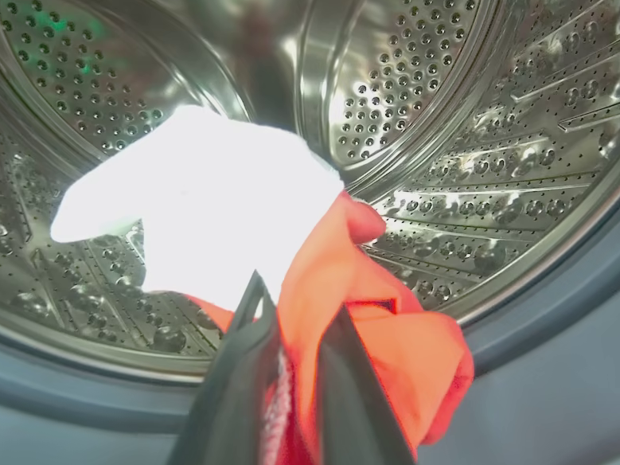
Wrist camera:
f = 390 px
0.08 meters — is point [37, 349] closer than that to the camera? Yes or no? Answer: no
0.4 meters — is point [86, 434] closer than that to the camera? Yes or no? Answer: yes
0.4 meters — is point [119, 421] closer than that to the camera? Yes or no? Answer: yes
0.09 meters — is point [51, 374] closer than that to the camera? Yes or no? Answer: no
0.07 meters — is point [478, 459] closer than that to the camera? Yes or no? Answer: no
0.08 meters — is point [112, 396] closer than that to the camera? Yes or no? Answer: no
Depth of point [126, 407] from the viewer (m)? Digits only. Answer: 0.201
